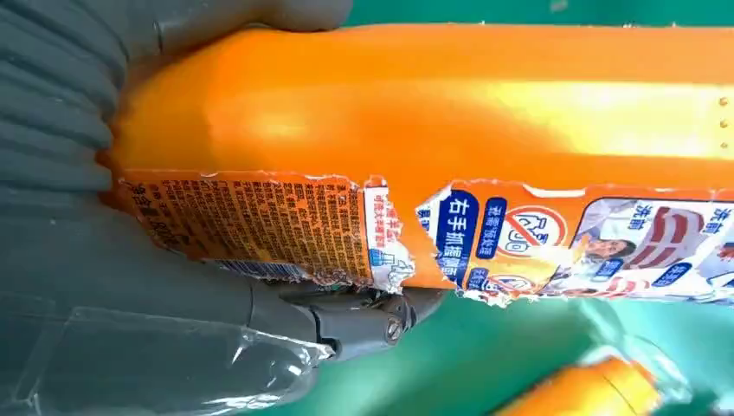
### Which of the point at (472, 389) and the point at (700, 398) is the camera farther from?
the point at (700, 398)

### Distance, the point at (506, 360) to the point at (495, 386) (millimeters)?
33mm

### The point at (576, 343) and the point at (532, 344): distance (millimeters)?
61mm

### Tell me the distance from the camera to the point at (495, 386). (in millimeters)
349mm

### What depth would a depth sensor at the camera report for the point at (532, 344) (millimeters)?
335mm

